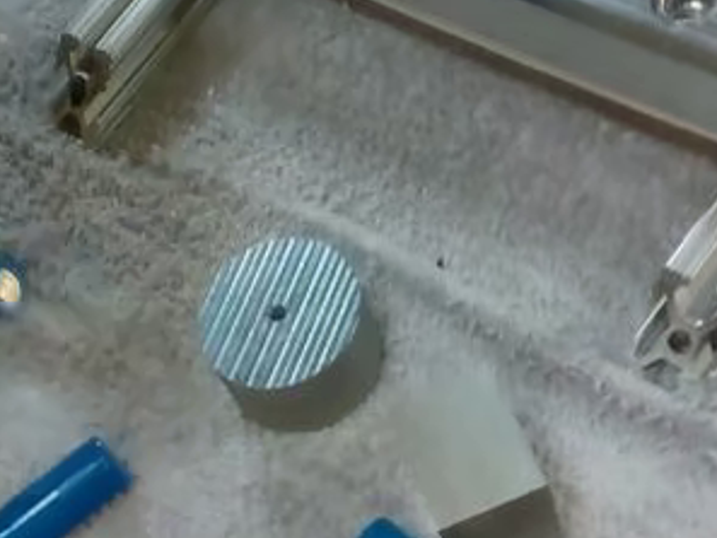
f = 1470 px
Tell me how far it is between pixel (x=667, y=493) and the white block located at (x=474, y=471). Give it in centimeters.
About 5.8 cm
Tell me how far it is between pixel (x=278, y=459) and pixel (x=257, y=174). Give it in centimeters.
About 10.2 cm
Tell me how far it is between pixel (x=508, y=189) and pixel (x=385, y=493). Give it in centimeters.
About 10.4 cm
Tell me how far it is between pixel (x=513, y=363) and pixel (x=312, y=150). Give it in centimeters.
About 10.5 cm
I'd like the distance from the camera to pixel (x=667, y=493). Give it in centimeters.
About 39.4 cm
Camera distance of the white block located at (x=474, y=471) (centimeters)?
About 36.9 cm
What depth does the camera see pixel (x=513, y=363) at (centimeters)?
About 42.4 cm
